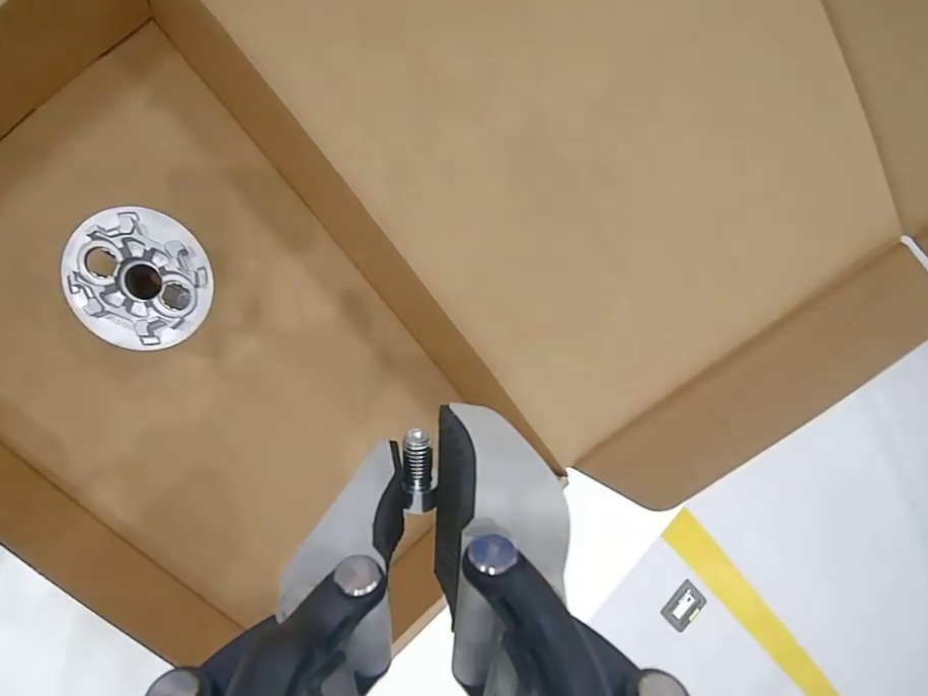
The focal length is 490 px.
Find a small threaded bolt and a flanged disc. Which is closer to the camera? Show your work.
Small threaded bolt: at (415, 468), depth ≈ 11.6 cm
Flanged disc: at (137, 279), depth ≈ 19.9 cm
Depths: 11.6 < 19.9
Answer: small threaded bolt
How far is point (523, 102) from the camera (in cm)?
20.0
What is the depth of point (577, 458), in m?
0.270
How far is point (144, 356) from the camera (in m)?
0.252
